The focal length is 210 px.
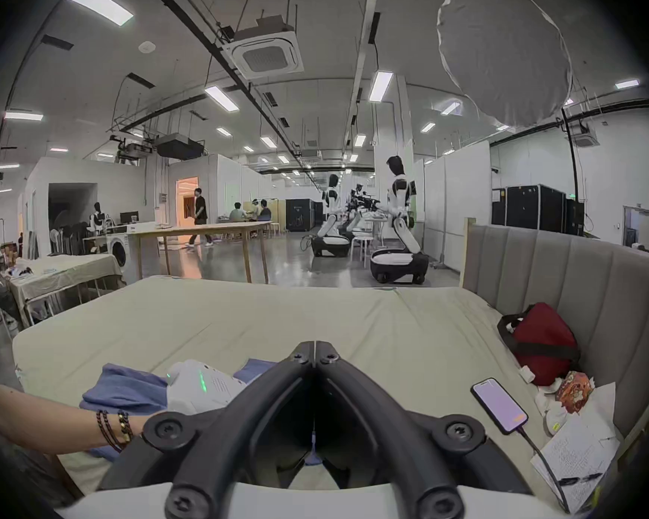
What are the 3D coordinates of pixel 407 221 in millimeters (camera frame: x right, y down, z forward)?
(1018, -454, 2436)

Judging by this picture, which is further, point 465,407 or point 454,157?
point 454,157

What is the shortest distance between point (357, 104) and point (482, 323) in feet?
24.352

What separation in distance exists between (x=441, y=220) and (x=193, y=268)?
428.4cm

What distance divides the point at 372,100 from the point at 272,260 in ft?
13.282

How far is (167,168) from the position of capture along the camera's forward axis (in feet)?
19.959

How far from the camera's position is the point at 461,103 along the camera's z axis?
512.6 centimetres

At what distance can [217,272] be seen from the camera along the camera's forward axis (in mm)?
3126

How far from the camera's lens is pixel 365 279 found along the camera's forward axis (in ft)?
8.819

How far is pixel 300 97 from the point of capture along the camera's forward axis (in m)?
6.055

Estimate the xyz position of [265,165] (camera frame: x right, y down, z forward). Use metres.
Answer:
(-2.459, -3.964, 8.096)

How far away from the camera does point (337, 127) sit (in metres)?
7.965

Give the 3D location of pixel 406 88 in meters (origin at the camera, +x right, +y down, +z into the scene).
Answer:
(2.531, -5.122, 4.713)

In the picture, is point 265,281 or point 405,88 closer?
point 265,281

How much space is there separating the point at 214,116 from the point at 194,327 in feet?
30.203

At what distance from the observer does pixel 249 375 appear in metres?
0.434

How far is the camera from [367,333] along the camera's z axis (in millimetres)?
645

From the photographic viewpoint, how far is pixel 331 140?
851.7cm

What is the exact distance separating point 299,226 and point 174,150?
538.6cm

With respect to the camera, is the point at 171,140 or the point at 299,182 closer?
the point at 171,140

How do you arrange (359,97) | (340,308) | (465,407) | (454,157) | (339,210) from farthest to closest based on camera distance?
(359,97) → (339,210) → (454,157) → (340,308) → (465,407)

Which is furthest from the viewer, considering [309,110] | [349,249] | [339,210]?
[309,110]

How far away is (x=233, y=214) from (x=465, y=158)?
6109 mm
